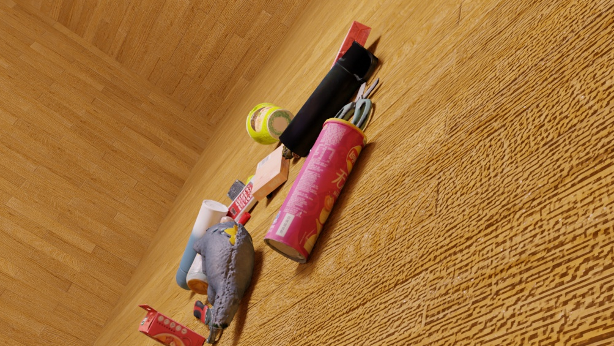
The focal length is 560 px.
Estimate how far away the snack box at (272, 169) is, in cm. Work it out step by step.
Opposite edges: (251, 190), (289, 159)
Physical size across the view ≈ 10.8 cm
Apparent size = √((289 - 251)² + (190 - 159)²) = 49 px
Distance = focal length × physical size / apparent size = 560 × 10.8 / 49 = 123.4 cm
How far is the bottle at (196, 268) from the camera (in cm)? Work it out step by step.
Opposite edges: (223, 216), (195, 293)
Physical size across the view ≈ 17.9 cm
Apparent size = √((223 - 195)² + (293 - 216)²) = 82 px
Distance = focal length × physical size / apparent size = 560 × 17.9 / 82 = 122.2 cm
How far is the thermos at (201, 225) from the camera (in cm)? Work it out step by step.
Opposite edges: (212, 200), (188, 290)
Physical size across the view ≈ 22.2 cm
Apparent size = √((212 - 188)² + (290 - 200)²) = 93 px
Distance = focal length × physical size / apparent size = 560 × 22.2 / 93 = 133.7 cm
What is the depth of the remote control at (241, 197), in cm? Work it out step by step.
Opposite edges: (238, 180), (236, 221)
Physical size across the view ≈ 9.5 cm
Apparent size = √((238 - 236)² + (221 - 180)²) = 41 px
Distance = focal length × physical size / apparent size = 560 × 9.5 / 41 = 129.8 cm
